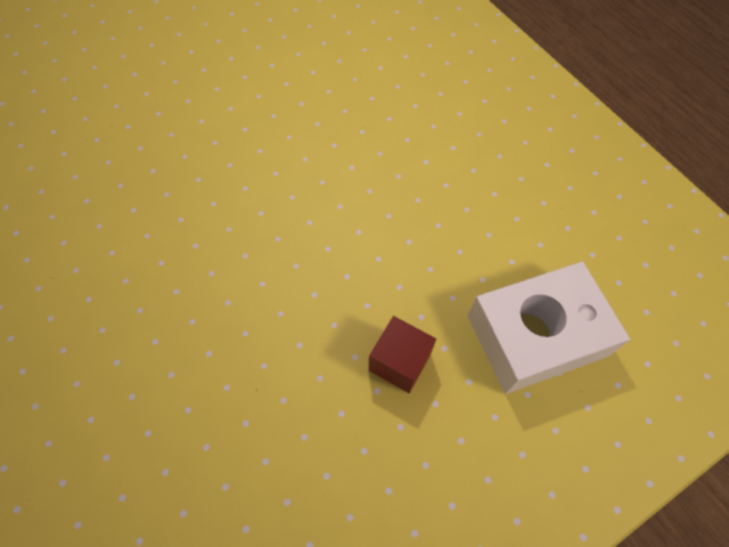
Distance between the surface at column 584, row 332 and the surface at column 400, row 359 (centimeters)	12
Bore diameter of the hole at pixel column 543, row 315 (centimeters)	3
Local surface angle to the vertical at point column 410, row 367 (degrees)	89
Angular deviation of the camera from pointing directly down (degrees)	27
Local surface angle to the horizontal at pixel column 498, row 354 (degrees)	89
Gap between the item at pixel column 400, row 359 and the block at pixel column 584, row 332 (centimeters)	4
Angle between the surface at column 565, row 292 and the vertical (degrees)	90
